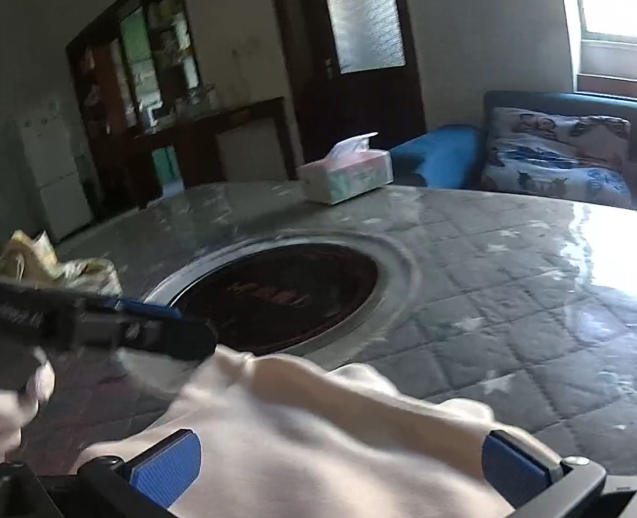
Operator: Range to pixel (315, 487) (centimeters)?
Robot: 18.4
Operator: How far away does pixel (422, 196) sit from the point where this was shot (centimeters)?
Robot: 62.5
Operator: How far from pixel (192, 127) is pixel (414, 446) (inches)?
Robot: 99.4
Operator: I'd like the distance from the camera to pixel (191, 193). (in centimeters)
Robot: 94.6
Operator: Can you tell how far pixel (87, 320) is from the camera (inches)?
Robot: 5.9
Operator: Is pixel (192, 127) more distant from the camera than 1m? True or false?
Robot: true
